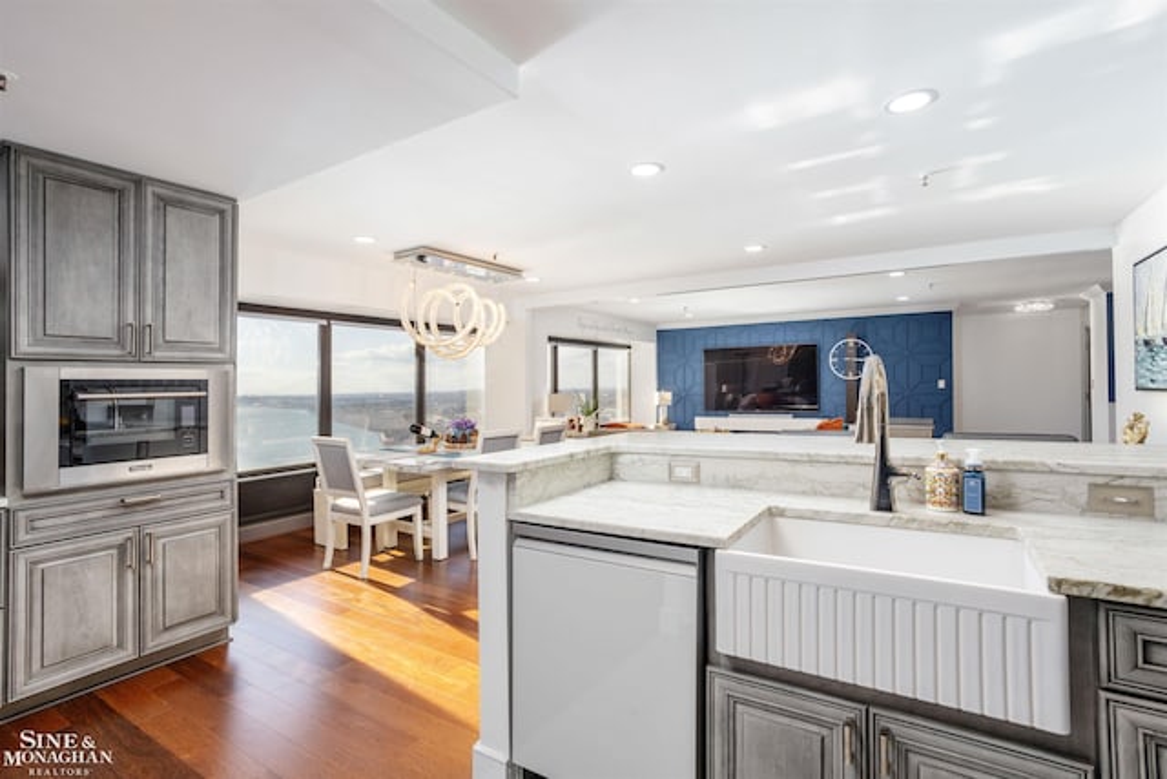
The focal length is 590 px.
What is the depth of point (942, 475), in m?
1.660
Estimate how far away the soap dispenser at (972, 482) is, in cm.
161.3
